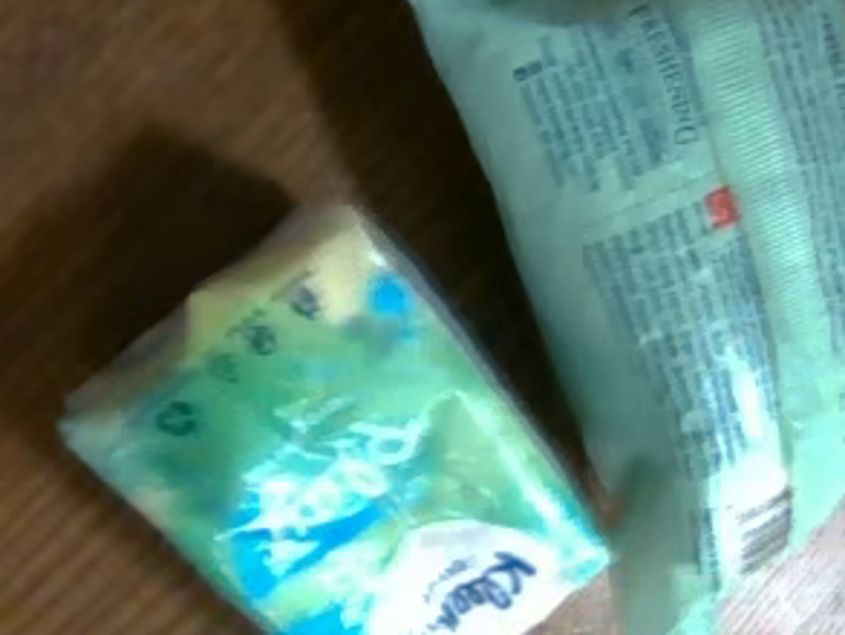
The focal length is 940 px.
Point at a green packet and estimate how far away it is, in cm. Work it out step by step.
Pixel: (307, 431)
Edge pixels: (216, 584), (481, 361)
Span in pixels = sqrt((481 - 216)^2 + (584 - 361)^2) = 346 px
Real span: about 4.8 cm
Depth = focal length * real span / span in pixels = 940 * 4.8 / 346 = 13.0 cm
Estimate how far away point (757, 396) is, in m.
0.137
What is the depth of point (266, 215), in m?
0.149
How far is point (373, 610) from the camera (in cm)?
13.9
